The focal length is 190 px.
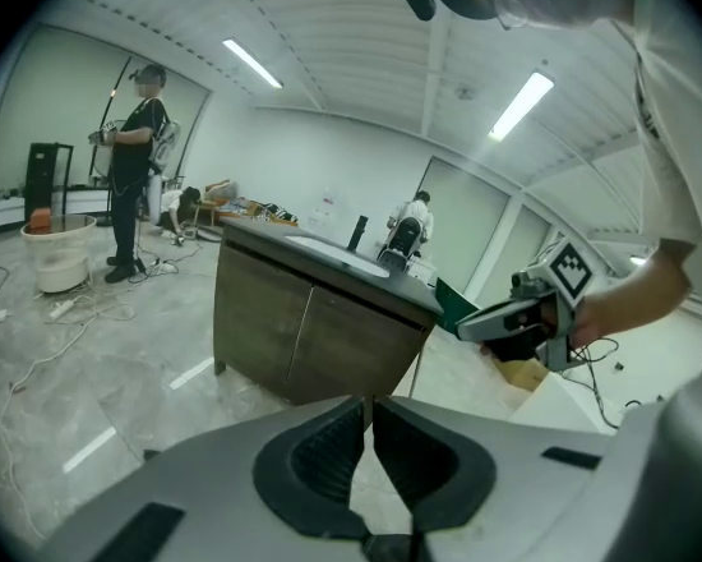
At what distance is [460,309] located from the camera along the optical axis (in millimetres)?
2612

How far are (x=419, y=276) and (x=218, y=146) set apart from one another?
4895 mm

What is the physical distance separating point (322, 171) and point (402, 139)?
5.134ft

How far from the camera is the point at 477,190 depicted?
2.859m

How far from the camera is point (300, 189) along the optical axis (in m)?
3.579

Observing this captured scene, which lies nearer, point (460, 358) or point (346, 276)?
point (346, 276)

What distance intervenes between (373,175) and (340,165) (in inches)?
25.71

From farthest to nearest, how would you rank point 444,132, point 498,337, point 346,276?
point 444,132
point 346,276
point 498,337

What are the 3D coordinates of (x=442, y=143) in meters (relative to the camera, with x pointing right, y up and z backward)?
(1.448, 2.303, -2.642)

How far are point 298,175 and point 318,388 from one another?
12.771ft

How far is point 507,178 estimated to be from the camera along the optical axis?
8.111 ft

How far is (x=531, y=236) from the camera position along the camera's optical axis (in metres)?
2.677

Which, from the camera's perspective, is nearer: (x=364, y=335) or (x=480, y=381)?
(x=364, y=335)

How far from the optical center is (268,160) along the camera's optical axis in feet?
11.803

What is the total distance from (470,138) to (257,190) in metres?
4.109

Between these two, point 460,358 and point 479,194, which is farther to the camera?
point 479,194

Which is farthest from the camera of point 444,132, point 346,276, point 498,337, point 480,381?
point 444,132

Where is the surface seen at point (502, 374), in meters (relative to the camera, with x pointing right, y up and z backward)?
(2.027, -1.238, -1.959)

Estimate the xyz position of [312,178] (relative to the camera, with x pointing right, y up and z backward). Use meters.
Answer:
(-0.758, 1.972, -3.485)

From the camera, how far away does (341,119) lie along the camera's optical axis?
3125mm

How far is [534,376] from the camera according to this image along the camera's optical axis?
166.9cm

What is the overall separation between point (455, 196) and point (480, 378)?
9.583 feet

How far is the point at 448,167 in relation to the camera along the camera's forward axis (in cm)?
291.0
